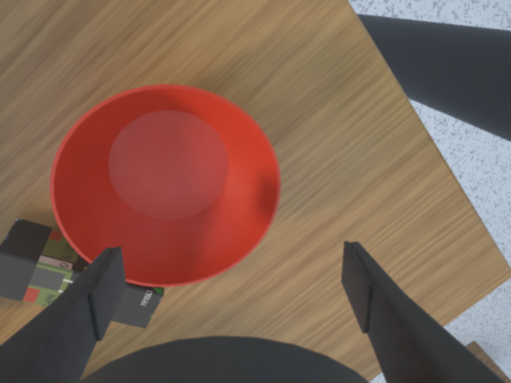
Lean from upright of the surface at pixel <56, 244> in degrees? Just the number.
0
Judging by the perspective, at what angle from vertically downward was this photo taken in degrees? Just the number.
29
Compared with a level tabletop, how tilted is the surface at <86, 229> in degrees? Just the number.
67
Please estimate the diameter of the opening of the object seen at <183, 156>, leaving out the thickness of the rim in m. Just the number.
0.079
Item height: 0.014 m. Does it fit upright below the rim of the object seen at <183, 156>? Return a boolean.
True
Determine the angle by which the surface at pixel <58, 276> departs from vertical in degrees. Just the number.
90
